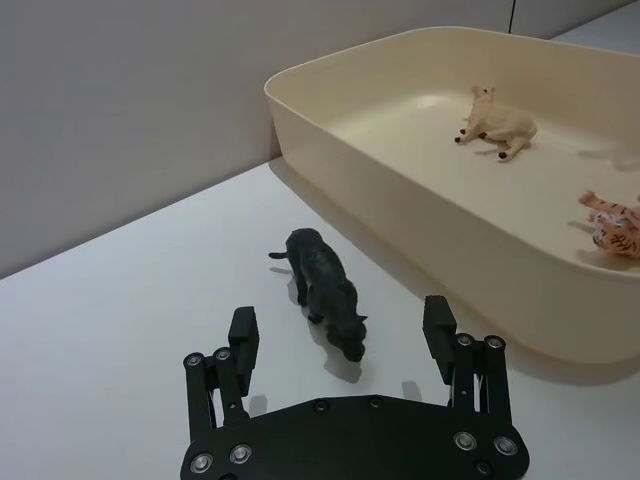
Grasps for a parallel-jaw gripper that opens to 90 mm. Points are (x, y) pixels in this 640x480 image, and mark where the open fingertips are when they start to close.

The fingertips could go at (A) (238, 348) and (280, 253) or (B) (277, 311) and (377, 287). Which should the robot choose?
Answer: B

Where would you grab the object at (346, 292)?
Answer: [[289, 315], [361, 287]]

